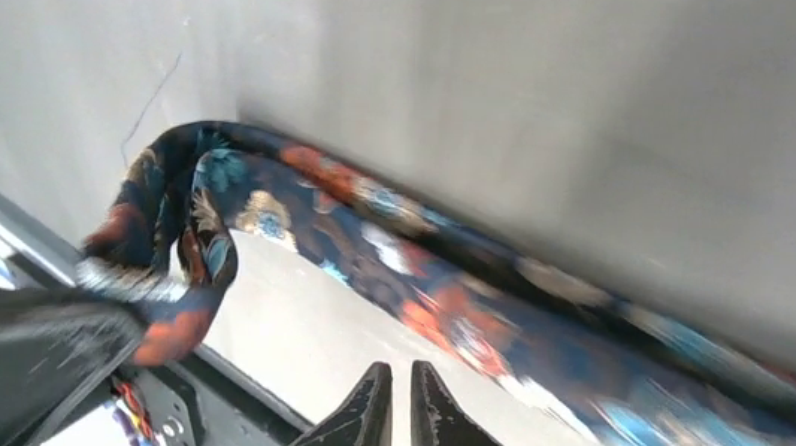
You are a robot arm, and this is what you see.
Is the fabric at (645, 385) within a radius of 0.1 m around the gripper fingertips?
yes
